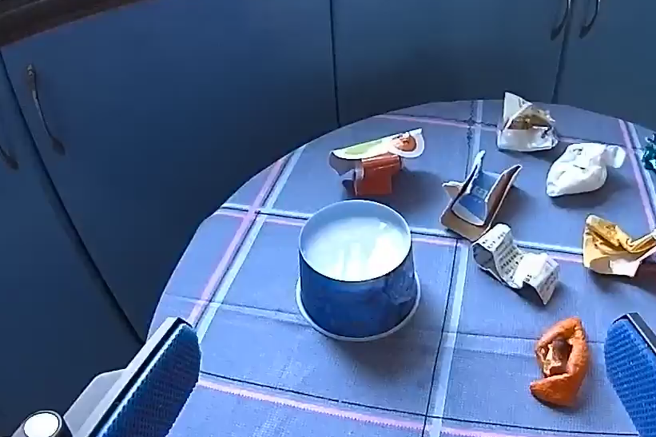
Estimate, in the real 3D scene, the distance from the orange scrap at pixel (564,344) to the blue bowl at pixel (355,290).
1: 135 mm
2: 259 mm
1: 135 mm
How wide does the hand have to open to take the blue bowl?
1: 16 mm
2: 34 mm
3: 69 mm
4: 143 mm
3: 69 mm
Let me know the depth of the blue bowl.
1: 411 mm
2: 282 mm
2: 282 mm
